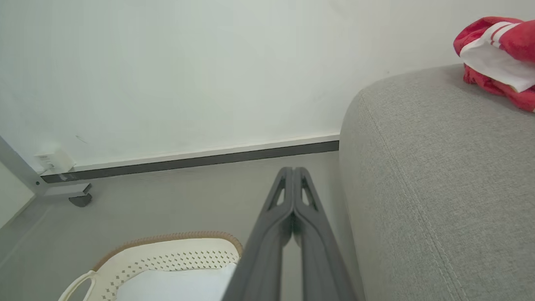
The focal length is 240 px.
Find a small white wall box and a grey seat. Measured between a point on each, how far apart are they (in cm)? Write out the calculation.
Small white wall box: at (57, 163), depth ~ 81.9 cm
Grey seat: at (475, 175), depth ~ 21.6 cm
Gap in the image plane ~ 101.7 cm
Depth gap = 81.9 - 21.6 = 60.3 cm
Distance = sqrt(gap in the image plane**2 + depth gap**2) = sqrt(101.7**2 + 60.3**2) = 118.2 cm
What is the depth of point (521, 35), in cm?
23.2
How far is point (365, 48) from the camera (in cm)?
61.9
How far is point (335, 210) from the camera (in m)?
0.63
